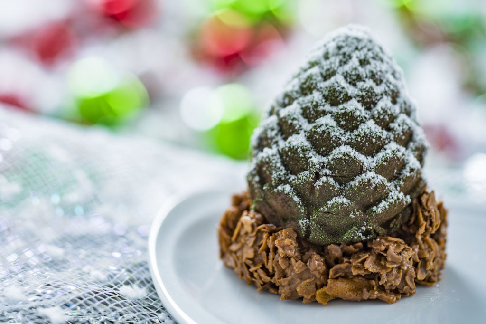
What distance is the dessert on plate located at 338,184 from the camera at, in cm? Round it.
24 centimetres.

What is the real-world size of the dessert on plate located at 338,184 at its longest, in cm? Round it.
9 centimetres.

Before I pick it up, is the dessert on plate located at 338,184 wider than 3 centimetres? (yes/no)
Yes.

